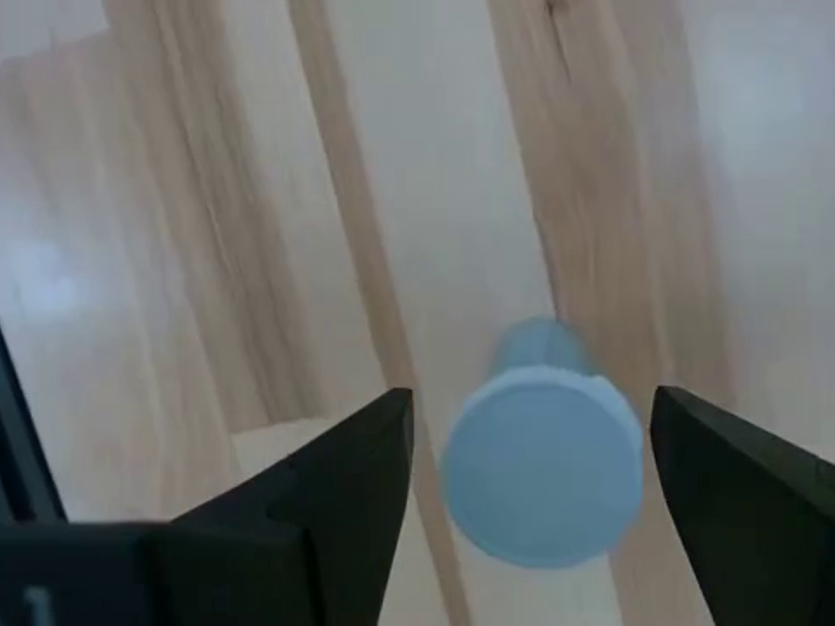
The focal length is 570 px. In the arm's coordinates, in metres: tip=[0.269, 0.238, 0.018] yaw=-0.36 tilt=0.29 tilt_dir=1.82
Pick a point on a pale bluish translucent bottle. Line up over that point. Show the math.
Pale bluish translucent bottle: at (541, 461)
Going straight down, the gripper lands at: (536, 418)
Gap right in the image ≈ 0.003 m
Gap up in the image ≈ 0.006 m (as if seen from straight overhead; perspective puts the point's pixel below the landing spot)
Image right, in the arm's axes = (cos(yaw), sin(yaw)) = (cos(-0.36), sin(-0.36)) = (0.936, -0.352)
Image up, in the arm's axes = (-sin(yaw), cos(yaw)) = (0.352, 0.936)
Move = gap right × image right + gap up × image up = 0.003 × (0.936, -0.352) + 0.006 × (0.352, 0.936) = (0.005, 0.005) m
Goal = tip + move = (0.269, 0.238) + (0.005, 0.005) = (0.274, 0.243) m
Distance to move = √(0.005² + 0.005²) = 0.007 m
Already lined up (within 0.02 m)? 0.007 < 0.02, so yes
